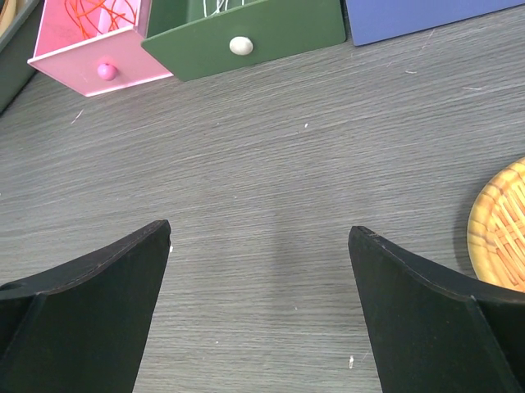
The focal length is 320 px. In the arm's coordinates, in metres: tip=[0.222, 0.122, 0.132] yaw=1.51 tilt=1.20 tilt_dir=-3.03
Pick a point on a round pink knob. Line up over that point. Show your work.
Round pink knob: pixel (107, 71)
Going straight down, the gripper lands at: (321, 258)
Offset right in the picture ≈ -0.215 m
Offset up in the picture ≈ 0.202 m
Picture right, in the arm's axes = (cos(yaw), sin(yaw)) = (cos(1.51), sin(1.51)) = (0.061, 0.998)
Picture up, in the arm's axes = (-sin(yaw), cos(yaw)) = (-0.998, 0.061)
Move = offset right * picture right + offset up * picture up = -0.215 * (0.061, 0.998) + 0.202 * (-0.998, 0.061) = (-0.215, -0.202) m
Goal = tip + move = (0.222, 0.122) + (-0.215, -0.202) = (0.007, -0.080) m
Length of the move = sqrt((-0.215)^2 + (-0.202)^2) = 0.295 m
Already lined up (within 0.02 m)? 0.295 >= 0.02, so no
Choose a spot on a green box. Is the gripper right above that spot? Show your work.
Green box: pixel (287, 33)
Going straight down, the gripper lands at: (321, 258)
Offset right in the picture ≈ -0.013 m
Offset up in the picture ≈ 0.193 m
Picture right, in the arm's axes = (cos(yaw), sin(yaw)) = (cos(1.51), sin(1.51)) = (0.061, 0.998)
Picture up, in the arm's axes = (-sin(yaw), cos(yaw)) = (-0.998, 0.061)
Move = offset right * picture right + offset up * picture up = -0.013 * (0.061, 0.998) + 0.193 * (-0.998, 0.061) = (-0.193, -0.001) m
Goal = tip + move = (0.222, 0.122) + (-0.193, -0.001) = (0.029, 0.121) m
Length of the move = sqrt((-0.193)^2 + (-0.001)^2) = 0.193 m
Lined up (within 0.02 m)? 0.193 >= 0.02, so no
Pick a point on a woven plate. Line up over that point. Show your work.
Woven plate: pixel (500, 229)
Going straight down, the gripper lands at: (321, 258)
Offset right in the picture ≈ 0.118 m
Offset up in the picture ≈ 0.011 m
Picture right, in the arm's axes = (cos(yaw), sin(yaw)) = (cos(1.51), sin(1.51)) = (0.061, 0.998)
Picture up, in the arm's axes = (-sin(yaw), cos(yaw)) = (-0.998, 0.061)
Move = offset right * picture right + offset up * picture up = 0.118 * (0.061, 0.998) + 0.011 * (-0.998, 0.061) = (-0.004, 0.118) m
Goal = tip + move = (0.222, 0.122) + (-0.004, 0.118) = (0.218, 0.240) m
Length of the move = sqrt((-0.004)^2 + 0.118^2) = 0.118 m
Already lined up (within 0.02 m)? 0.118 >= 0.02, so no
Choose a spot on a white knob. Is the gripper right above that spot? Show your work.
White knob: pixel (240, 45)
Going straight down, the gripper lands at: (321, 258)
Offset right in the picture ≈ -0.053 m
Offset up in the picture ≈ 0.185 m
Picture right, in the arm's axes = (cos(yaw), sin(yaw)) = (cos(1.51), sin(1.51)) = (0.061, 0.998)
Picture up, in the arm's axes = (-sin(yaw), cos(yaw)) = (-0.998, 0.061)
Move = offset right * picture right + offset up * picture up = -0.053 * (0.061, 0.998) + 0.185 * (-0.998, 0.061) = (-0.188, -0.042) m
Goal = tip + move = (0.222, 0.122) + (-0.188, -0.042) = (0.034, 0.080) m
Length of the move = sqrt((-0.188)^2 + (-0.042)^2) = 0.193 m
Lined up (within 0.02 m)? 0.193 >= 0.02, so no
